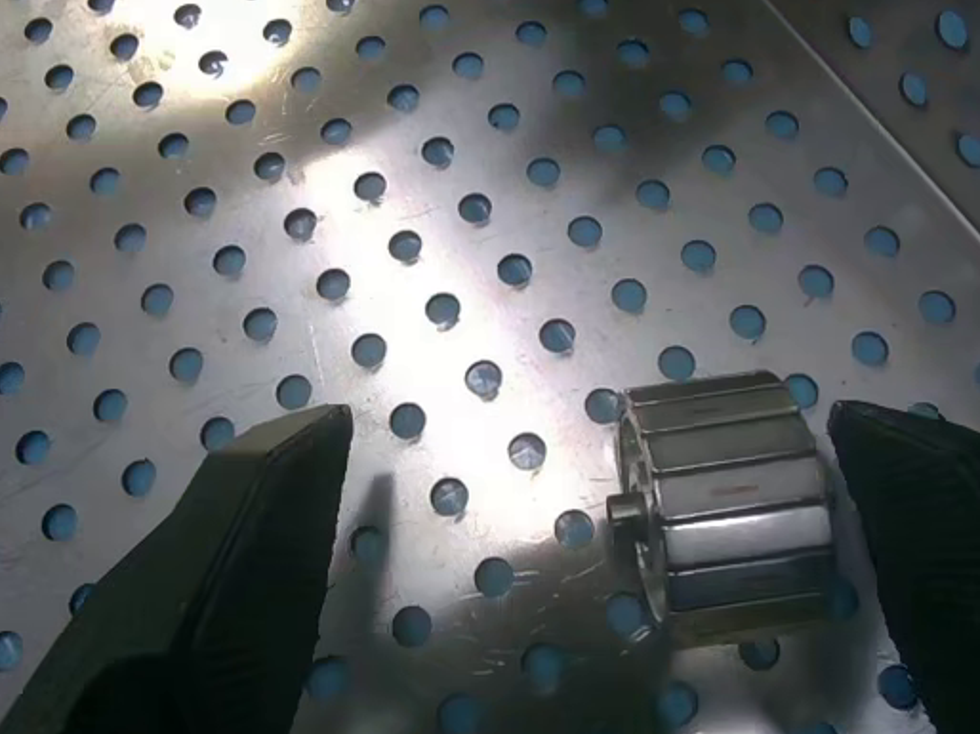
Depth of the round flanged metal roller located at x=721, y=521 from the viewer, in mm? 93 millimeters
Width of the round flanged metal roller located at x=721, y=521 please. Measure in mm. 30 millimeters
